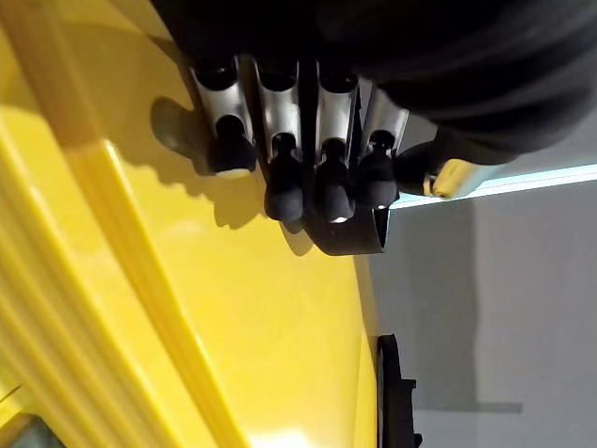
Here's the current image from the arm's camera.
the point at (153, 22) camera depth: 0.08 m.
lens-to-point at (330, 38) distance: 0.06 m.
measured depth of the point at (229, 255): 0.09 m.
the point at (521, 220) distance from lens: 0.65 m.
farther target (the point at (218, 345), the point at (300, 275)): The point at (300, 275).
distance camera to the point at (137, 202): 0.07 m.
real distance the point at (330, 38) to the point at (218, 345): 0.07 m.
